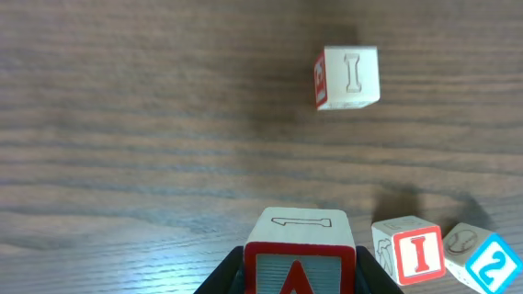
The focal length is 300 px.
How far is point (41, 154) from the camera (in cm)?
16.6
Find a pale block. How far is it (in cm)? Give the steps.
Pixel: (407, 235)
Edges: (403, 216), (414, 282)
Apparent span = sqrt((414 - 403)^2 + (282 - 216)^2) = 67 px
Physical span: about 3.8 cm
Distance = focal length * physical span / apparent span = 300 * 3.8 / 67 = 17.0 cm
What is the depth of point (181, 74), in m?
0.178
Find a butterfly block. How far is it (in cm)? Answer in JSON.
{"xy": [484, 265], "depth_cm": 17.4}
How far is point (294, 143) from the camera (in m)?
0.188
